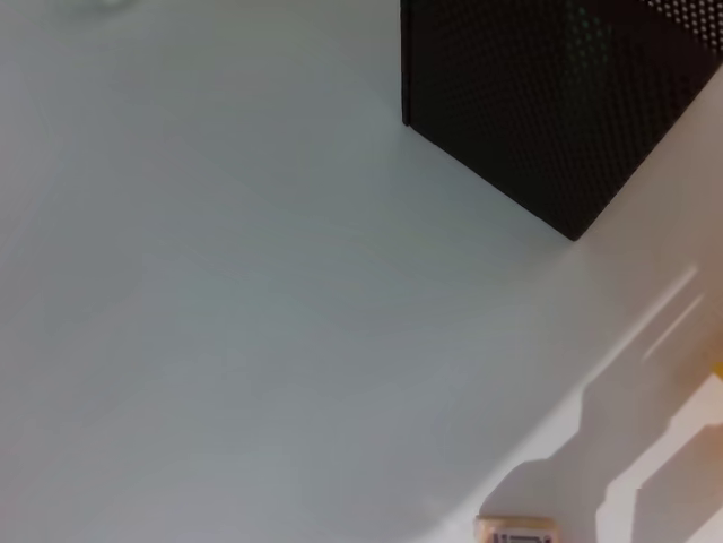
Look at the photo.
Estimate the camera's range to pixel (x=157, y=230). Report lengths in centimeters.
22.8 centimeters
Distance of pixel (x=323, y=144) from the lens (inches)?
9.2 inches
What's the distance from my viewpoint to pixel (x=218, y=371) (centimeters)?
21.5 centimeters
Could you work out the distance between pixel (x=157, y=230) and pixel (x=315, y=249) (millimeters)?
53 millimeters
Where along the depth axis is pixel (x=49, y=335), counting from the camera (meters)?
0.221 meters
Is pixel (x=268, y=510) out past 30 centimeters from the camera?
No
